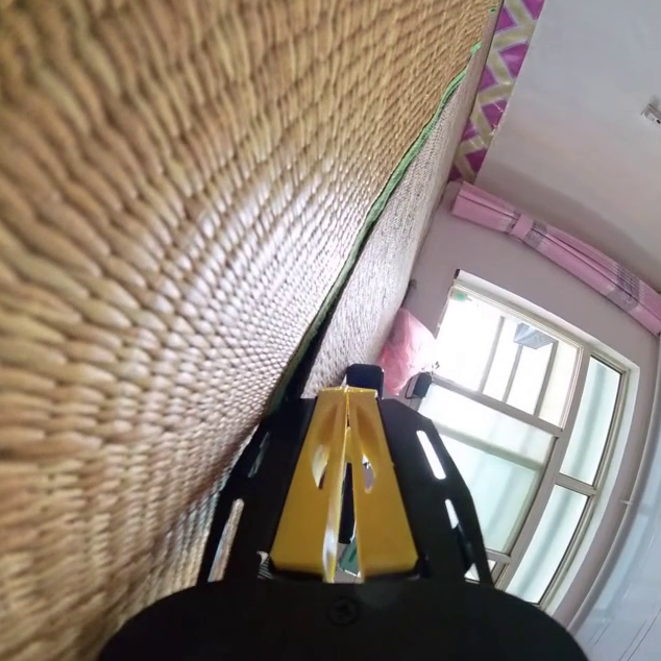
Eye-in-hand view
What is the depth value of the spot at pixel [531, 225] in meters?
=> Around 1.74 metres
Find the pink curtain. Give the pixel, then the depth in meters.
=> [567, 258], 1.69 metres
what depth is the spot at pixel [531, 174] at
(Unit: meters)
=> Around 1.62 metres
